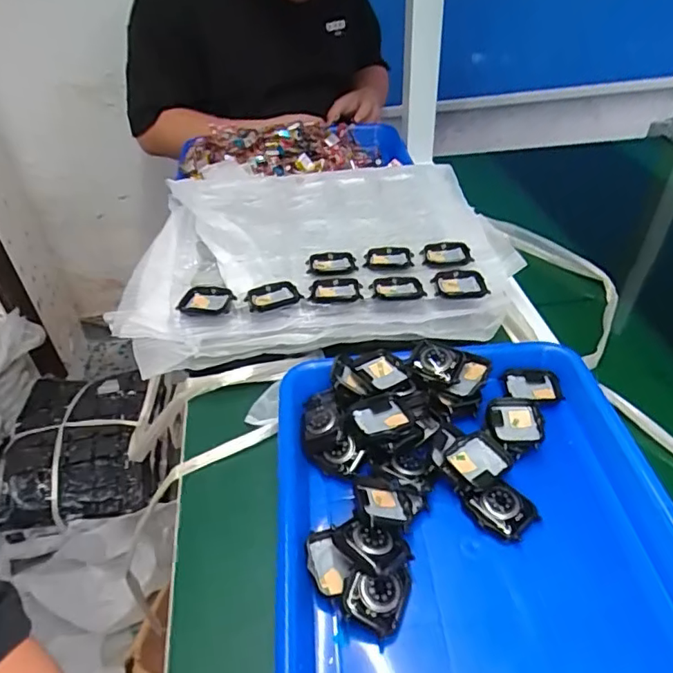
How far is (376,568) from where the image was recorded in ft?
1.074

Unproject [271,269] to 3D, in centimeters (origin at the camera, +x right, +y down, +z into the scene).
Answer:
(-6.3, -6.5, 52.7)

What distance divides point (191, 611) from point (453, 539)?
17.3 cm

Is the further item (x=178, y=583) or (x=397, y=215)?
(x=397, y=215)

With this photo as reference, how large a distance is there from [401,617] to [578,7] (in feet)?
4.515

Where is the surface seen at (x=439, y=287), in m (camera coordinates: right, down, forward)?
(0.093, -0.044, 0.492)

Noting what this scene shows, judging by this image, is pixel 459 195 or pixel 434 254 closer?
pixel 434 254

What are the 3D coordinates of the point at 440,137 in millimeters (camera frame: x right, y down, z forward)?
(261, -498, 1376)

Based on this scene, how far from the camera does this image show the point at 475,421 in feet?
1.392

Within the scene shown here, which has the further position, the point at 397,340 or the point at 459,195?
the point at 459,195

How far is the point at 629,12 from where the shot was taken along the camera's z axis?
1306mm

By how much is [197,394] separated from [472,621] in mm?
272

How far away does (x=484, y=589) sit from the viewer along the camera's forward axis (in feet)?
1.117

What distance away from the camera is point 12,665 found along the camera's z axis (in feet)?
0.904

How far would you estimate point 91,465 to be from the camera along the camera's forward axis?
1.027 meters

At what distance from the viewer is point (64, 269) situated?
1488mm

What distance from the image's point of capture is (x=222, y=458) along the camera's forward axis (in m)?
0.425

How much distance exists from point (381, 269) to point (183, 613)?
0.325m

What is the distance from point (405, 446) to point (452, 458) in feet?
0.116

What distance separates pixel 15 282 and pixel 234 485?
1.058 m

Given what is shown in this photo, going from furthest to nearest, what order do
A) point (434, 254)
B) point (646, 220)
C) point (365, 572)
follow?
1. point (646, 220)
2. point (434, 254)
3. point (365, 572)

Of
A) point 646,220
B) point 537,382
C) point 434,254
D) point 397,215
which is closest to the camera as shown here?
point 537,382

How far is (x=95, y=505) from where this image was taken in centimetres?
102.6
